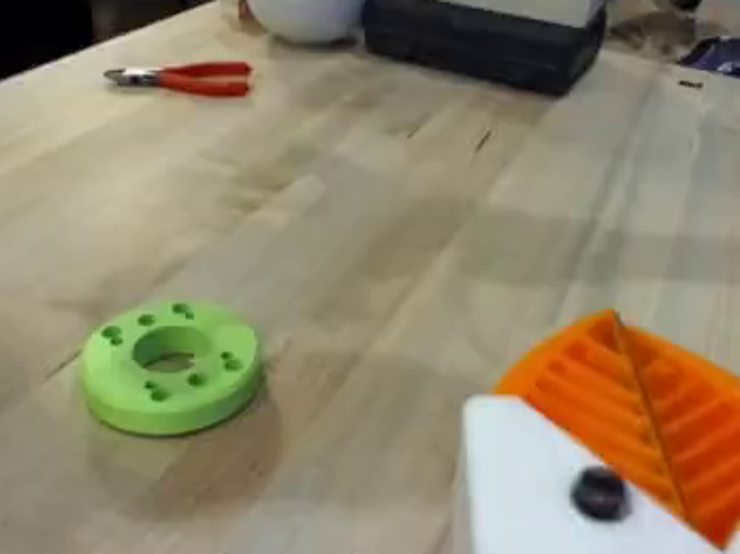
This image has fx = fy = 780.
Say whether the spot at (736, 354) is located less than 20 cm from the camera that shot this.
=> Nope.
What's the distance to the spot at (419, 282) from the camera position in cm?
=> Around 49.9 cm.
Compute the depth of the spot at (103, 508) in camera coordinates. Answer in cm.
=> Around 34.3 cm.
